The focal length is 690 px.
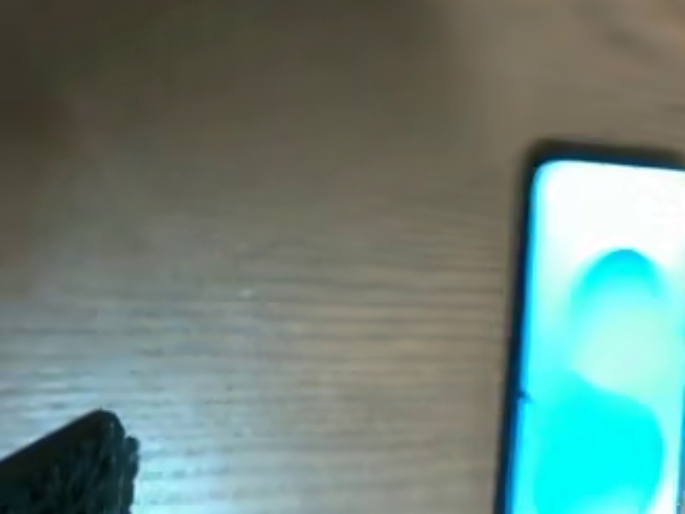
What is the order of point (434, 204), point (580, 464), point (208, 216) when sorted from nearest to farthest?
point (208, 216) → point (434, 204) → point (580, 464)

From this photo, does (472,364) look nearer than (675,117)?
Yes

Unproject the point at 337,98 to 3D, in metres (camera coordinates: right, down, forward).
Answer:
(-0.001, -0.042, 0.181)

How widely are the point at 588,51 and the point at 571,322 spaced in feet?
0.29

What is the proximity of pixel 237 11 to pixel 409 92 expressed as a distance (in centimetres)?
5.0

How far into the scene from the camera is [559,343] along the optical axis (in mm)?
209

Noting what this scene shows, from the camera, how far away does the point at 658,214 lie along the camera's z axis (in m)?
0.22

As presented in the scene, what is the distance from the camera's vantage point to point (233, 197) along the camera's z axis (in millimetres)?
174

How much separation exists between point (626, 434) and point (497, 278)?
0.240 ft

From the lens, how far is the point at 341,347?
189mm

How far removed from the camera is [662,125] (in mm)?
226

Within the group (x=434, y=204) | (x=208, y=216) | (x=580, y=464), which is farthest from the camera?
(x=580, y=464)

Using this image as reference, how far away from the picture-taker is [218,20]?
0.549 ft

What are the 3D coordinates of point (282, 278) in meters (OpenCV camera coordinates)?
(-0.015, 0.005, 0.181)

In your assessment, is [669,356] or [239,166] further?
[669,356]

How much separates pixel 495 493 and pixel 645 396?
62 millimetres

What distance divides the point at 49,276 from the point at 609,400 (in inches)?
6.58

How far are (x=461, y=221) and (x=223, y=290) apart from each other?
2.78 inches

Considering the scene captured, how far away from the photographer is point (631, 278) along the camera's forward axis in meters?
0.22

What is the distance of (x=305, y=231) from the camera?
0.18 metres

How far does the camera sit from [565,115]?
0.21 meters

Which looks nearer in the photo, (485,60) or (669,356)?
(485,60)

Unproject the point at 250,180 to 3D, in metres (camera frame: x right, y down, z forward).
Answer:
(-0.022, -0.019, 0.175)
